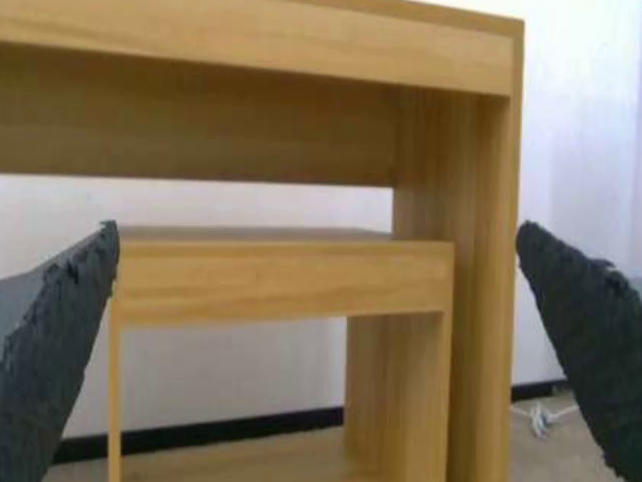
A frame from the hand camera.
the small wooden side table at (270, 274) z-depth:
70 cm
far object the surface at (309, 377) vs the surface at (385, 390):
the surface at (309, 377)
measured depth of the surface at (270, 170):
102 cm
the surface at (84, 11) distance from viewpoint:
58 cm
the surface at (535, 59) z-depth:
158 cm
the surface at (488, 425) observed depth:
82 cm
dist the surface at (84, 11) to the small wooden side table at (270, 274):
36 cm
